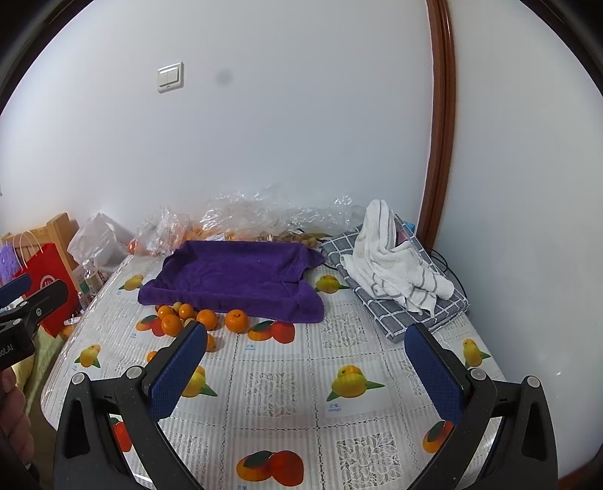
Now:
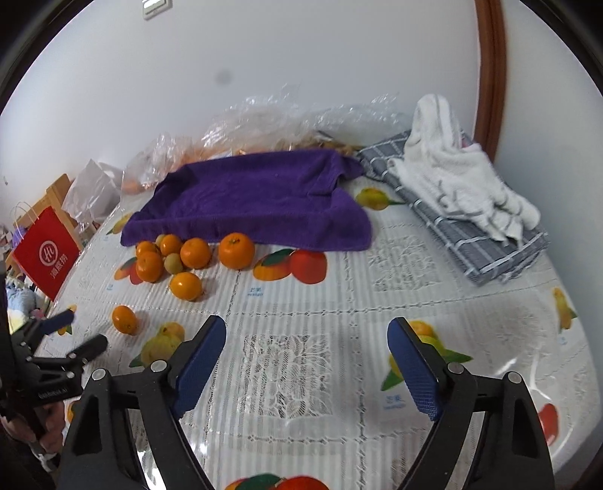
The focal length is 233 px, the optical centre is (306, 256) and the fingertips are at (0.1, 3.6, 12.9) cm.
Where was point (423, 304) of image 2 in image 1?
[354, 355]
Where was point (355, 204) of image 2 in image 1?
[314, 292]
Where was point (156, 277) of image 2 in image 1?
[177, 333]
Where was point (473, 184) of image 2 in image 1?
[397, 275]
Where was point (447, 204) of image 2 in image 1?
[377, 290]
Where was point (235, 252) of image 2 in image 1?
[237, 322]
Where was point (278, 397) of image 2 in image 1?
[268, 405]
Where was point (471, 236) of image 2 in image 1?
[392, 311]
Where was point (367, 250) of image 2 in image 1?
[320, 323]
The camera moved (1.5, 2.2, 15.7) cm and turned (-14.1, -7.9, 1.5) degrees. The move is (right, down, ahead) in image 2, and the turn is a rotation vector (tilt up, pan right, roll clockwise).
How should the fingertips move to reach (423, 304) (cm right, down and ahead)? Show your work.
In image 1: (354, 355)
Lens distortion: too large to triangulate
Depth by eye ≈ 20.5 cm
Right of the camera ≈ 11.6 cm
Down from the camera ≈ 4.7 cm
From the fingertips = (right, down, depth) − fingertips = (11.6, 4.7, 20.5) − (0.1, 3.6, 12.9) = (11.5, 1.1, 7.6) cm
Is that point where the fingertips would close? no
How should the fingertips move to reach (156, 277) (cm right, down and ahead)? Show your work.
In image 1: (177, 333)
Lens distortion: large, but it has little effect on this depth
Without the rotation = (177, 333) rotated by (14.1, 7.9, -1.5) degrees = (222, 273)
Disparity in x = 222 − 156 = 66 px
Pixels from centre = 222 − 306 = -84 px
Depth = (focal length × move right − pixels from centre × move ahead) / disparity = (233 × 1.5 − (-84) × 15.7) / 66 = (349.5 − (-1318.8)) / 66 = 1668.3 / 66 = 25.3 cm
Right of the camera ≈ -19.3 cm
Down from the camera ≈ 2.7 cm
From the fingertips = (right, down, depth) − fingertips = (-19.3, 2.7, 25.3) − (0.1, 3.6, 12.9) = (-19.4, -0.9, 12.4) cm
Is that point where the fingertips would close? no
